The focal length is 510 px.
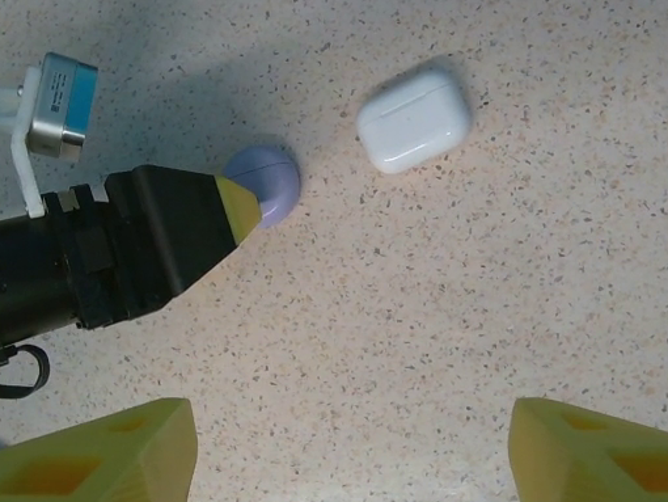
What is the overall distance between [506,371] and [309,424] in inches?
4.69

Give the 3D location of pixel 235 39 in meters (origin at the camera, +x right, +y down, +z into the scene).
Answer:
(-0.064, -0.137, 0.328)

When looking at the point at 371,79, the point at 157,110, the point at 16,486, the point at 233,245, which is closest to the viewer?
the point at 16,486

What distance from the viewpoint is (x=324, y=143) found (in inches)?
12.16

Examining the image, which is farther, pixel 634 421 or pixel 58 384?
pixel 58 384

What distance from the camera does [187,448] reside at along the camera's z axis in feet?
0.30

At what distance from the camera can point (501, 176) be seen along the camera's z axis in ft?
0.91

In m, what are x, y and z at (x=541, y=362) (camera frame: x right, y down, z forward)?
(0.110, 0.059, 0.270)

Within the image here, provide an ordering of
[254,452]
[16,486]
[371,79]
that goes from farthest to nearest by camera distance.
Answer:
[254,452], [371,79], [16,486]

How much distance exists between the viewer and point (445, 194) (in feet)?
0.94

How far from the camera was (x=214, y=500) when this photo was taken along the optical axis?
33.1 cm

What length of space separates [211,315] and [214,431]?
7.4 centimetres

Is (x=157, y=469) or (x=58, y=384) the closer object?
(x=157, y=469)

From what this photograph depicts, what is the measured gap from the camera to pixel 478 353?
0.28 metres

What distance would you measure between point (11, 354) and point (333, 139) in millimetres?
196

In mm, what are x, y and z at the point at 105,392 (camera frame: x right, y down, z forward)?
(-158, 97, 359)

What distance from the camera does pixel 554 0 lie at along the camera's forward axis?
0.27 metres

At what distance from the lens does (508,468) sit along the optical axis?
0.900 feet

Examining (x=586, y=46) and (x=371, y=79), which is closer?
(x=586, y=46)

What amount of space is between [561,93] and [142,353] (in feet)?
1.00

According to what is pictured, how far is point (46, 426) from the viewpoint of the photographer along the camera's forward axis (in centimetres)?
37.5

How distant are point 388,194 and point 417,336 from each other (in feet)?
0.27

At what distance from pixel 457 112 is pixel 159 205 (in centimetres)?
15.6
